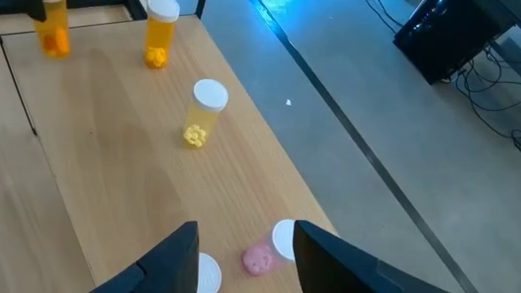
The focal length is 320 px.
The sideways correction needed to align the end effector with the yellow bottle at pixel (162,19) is six centimetres left.
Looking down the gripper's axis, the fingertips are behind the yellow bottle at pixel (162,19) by twenty centimetres.
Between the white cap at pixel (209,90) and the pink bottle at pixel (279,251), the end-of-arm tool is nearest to the pink bottle.
